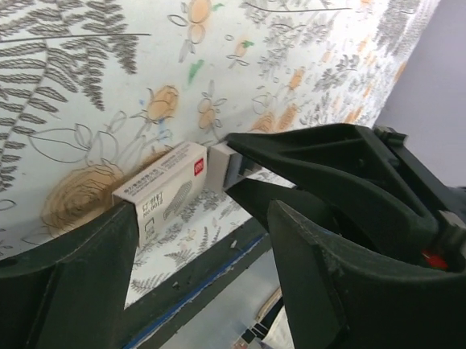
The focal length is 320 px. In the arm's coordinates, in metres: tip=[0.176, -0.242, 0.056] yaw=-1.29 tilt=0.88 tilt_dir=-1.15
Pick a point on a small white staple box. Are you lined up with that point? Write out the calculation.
Small white staple box: at (162, 190)
Where the gripper would land if it went straight down: (171, 185)
Offset right in the image ≈ -0.006 m
Offset up in the image ≈ 0.003 m
Image right, in the arm's axes = (cos(yaw), sin(yaw)) = (cos(-1.29), sin(-1.29)) = (0.277, -0.961)
Image up, in the arm's axes = (-sin(yaw), cos(yaw)) = (0.961, 0.277)
Move = offset right × image right + offset up × image up = -0.006 × (0.277, -0.961) + 0.003 × (0.961, 0.277) = (0.001, 0.007) m
New position = tip + move = (0.176, -0.242) + (0.001, 0.007) = (0.177, -0.235) m
Distance to move = √(0.001² + 0.007²) = 0.007 m
Lined up (within 0.02 m)? 0.007 < 0.02, so yes
